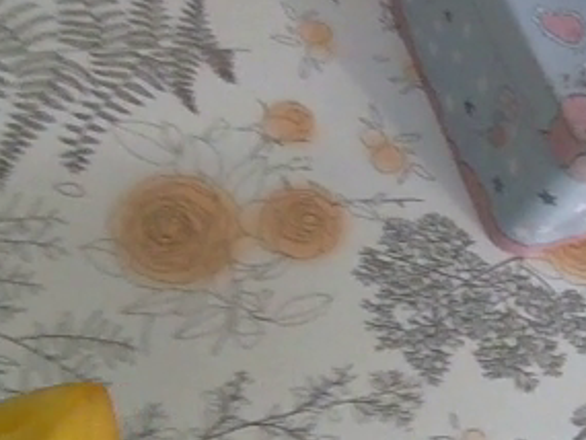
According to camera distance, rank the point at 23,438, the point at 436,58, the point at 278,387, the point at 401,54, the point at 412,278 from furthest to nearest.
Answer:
the point at 401,54
the point at 436,58
the point at 412,278
the point at 278,387
the point at 23,438

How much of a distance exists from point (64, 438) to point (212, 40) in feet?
0.770

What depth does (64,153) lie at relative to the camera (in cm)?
27.7

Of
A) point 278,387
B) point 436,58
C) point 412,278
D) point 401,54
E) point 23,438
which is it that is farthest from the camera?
point 401,54

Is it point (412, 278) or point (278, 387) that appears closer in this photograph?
point (278, 387)

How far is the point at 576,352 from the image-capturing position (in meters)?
0.273

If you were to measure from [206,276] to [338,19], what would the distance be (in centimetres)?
12.1

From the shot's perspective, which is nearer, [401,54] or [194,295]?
[194,295]

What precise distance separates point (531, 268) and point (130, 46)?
0.167 metres

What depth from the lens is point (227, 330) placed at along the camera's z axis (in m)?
0.259

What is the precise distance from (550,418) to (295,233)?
0.341ft

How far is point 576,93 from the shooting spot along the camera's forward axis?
22.6cm

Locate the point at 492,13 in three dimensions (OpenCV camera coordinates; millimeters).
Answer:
(64, -66, 247)

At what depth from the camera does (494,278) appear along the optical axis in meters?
0.280

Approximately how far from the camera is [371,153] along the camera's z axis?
0.295 m

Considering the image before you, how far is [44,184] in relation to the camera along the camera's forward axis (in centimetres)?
27.1

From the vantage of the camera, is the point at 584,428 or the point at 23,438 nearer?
the point at 23,438

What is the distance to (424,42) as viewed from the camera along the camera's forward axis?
0.993ft

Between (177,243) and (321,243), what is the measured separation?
0.047 m

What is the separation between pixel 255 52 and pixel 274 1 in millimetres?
27

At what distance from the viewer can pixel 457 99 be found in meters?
0.286

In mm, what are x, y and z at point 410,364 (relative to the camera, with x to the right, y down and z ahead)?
(38, 46, 263)

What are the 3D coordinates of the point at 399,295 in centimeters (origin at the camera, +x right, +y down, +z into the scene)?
(3.6, 2.5, 27.3)
